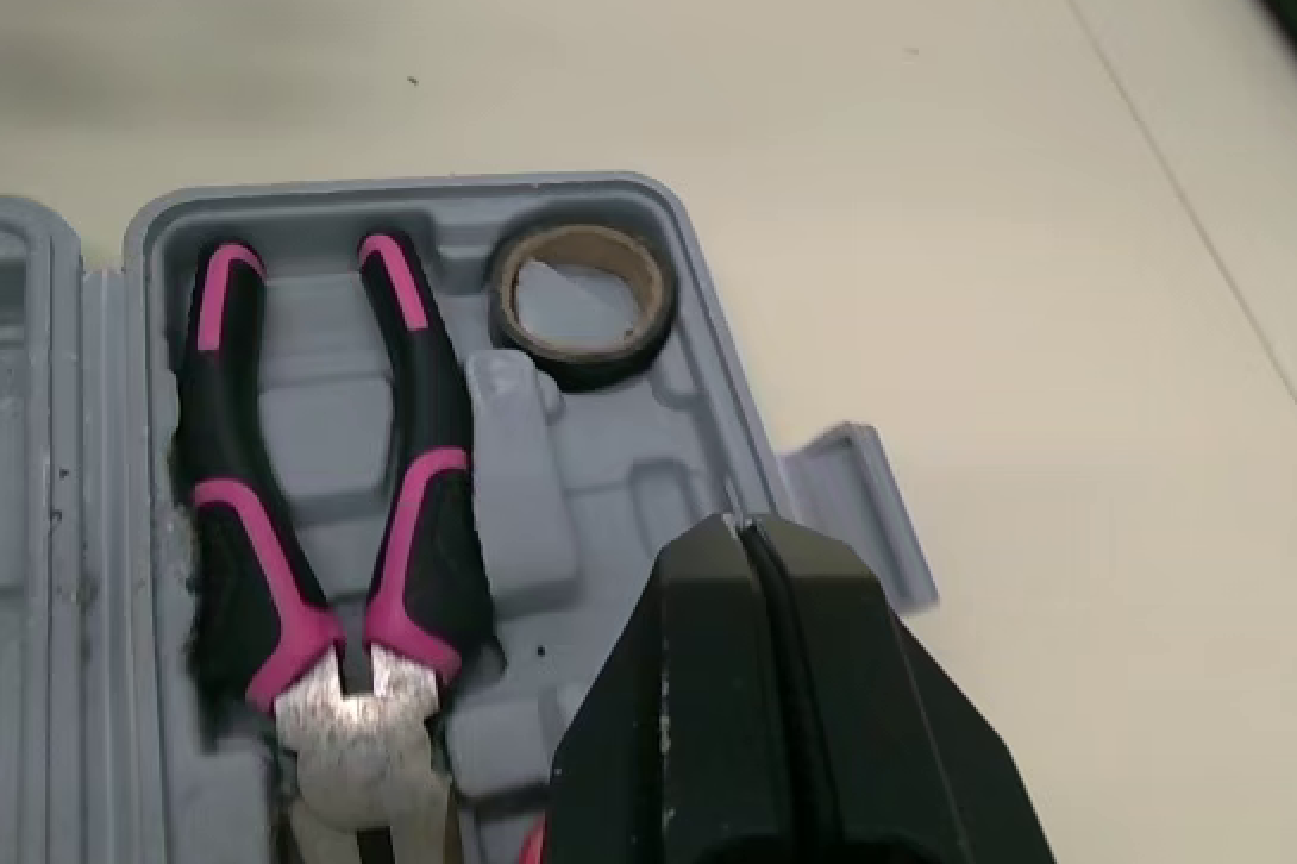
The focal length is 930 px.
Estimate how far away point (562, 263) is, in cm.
21.9
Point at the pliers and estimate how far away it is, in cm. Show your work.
Pixel: (372, 822)
Opposite edges: (194, 648), (493, 624)
Size in the image = sqrt((493 - 194)**2 + (648 - 624)**2) = 300 px
Physical size ~ 5.0 cm
Distance from the camera = focal length * physical size / size in the image = 930 * 5.0 / 300 = 15.5 cm
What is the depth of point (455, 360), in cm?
19.4
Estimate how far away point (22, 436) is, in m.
0.172
